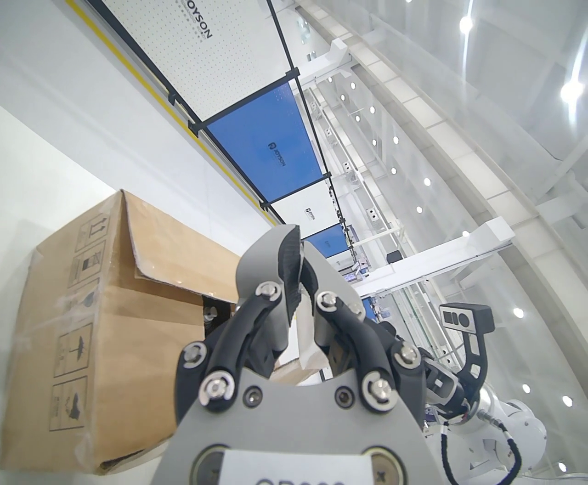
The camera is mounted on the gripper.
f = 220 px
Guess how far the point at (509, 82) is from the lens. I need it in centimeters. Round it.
About 348 cm.
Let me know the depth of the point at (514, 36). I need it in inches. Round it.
The camera is 115 in from the point at (514, 36).
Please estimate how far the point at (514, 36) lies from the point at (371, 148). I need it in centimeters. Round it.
490 cm
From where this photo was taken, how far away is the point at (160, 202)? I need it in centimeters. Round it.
Roughly 138 cm from the viewpoint.
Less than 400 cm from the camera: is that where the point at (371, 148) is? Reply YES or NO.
NO
